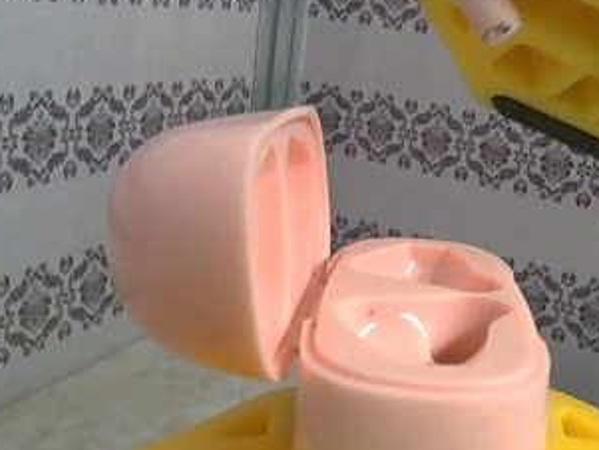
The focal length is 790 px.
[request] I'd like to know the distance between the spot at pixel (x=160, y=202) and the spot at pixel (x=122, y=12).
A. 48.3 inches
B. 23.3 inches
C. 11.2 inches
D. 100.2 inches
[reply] B. 23.3 inches
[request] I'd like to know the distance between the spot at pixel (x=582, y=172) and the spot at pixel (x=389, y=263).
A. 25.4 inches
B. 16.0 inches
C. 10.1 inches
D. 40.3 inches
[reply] A. 25.4 inches
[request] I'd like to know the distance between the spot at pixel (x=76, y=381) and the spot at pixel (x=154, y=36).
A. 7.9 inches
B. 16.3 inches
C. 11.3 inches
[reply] C. 11.3 inches
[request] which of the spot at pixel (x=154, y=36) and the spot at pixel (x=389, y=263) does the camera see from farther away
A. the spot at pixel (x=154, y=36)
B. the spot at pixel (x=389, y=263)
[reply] A. the spot at pixel (x=154, y=36)
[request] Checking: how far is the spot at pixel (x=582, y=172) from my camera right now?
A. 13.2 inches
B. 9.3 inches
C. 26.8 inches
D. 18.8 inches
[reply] C. 26.8 inches
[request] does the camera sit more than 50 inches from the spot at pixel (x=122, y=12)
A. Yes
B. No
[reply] B. No
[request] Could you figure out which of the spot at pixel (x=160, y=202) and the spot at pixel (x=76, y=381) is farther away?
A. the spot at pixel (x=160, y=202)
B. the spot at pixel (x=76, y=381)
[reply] B. the spot at pixel (x=76, y=381)
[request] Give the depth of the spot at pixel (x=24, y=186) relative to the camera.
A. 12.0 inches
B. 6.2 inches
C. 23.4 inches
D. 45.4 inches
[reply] C. 23.4 inches
